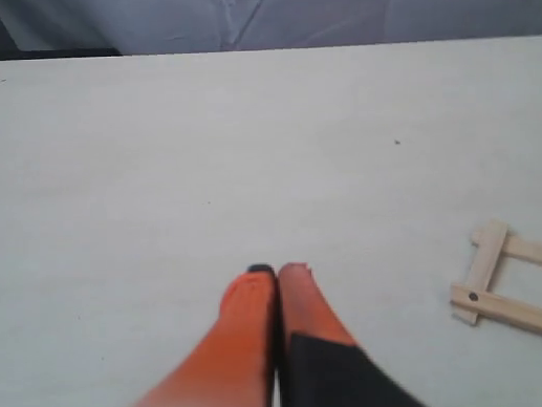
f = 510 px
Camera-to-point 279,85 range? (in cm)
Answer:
62.9 cm
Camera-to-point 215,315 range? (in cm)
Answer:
42.3 cm
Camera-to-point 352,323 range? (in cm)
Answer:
42.6 cm
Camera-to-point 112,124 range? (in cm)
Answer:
56.5 cm
